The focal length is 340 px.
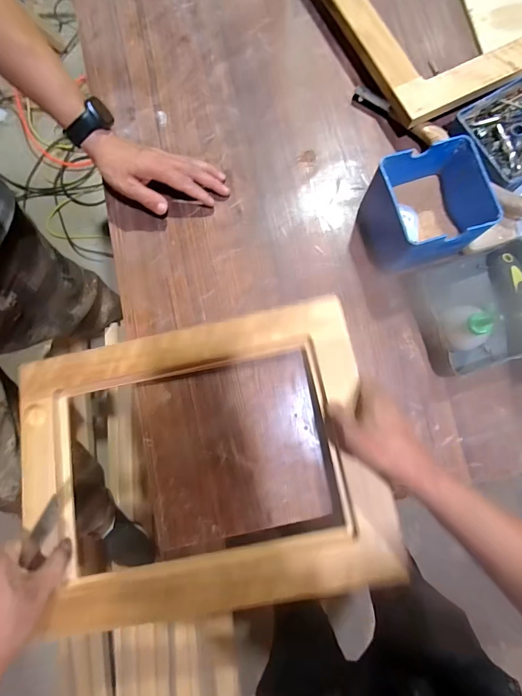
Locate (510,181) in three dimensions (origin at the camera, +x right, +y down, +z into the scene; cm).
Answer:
(36.8, -24.6, 50.5)

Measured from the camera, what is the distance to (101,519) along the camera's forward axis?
0.899 m

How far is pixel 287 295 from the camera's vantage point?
51.1 cm

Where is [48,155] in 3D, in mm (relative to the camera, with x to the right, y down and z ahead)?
(-839, -764, 1354)

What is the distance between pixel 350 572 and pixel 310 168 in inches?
22.01

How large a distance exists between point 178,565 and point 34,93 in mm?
610

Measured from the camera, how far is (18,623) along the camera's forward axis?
1.157 feet

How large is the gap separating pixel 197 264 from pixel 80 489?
675 mm

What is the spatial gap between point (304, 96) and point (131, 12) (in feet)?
1.085

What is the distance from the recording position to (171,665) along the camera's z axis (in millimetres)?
940

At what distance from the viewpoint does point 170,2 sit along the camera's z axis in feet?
1.899

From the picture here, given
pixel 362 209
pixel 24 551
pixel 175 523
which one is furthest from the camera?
pixel 362 209

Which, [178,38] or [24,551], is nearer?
[24,551]

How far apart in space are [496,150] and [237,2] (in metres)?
0.490

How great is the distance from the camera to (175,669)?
3.085 feet

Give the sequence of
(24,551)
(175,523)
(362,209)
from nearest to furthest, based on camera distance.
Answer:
(24,551)
(175,523)
(362,209)

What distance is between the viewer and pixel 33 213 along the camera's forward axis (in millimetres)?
1313

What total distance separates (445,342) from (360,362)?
0.113m

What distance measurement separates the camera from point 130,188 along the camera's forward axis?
484 millimetres

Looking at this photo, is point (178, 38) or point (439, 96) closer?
point (439, 96)

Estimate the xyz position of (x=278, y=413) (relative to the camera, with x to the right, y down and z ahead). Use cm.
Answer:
(2.5, 9.5, 49.5)

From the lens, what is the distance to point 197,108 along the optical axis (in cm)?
55.9
